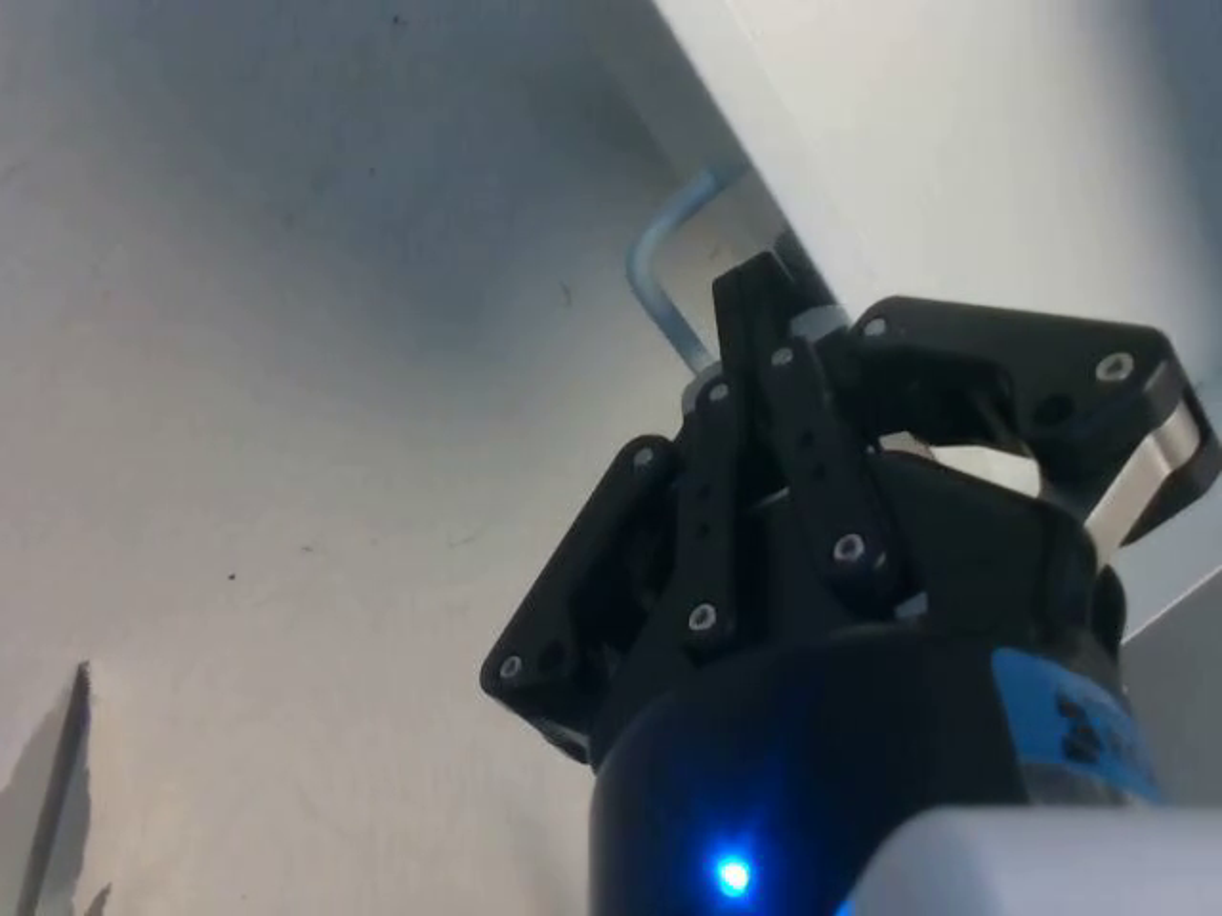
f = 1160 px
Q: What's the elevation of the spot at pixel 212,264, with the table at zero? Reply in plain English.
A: It's 0.0 centimetres up.
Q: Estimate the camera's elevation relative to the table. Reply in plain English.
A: The camera is at 49.0 centimetres.
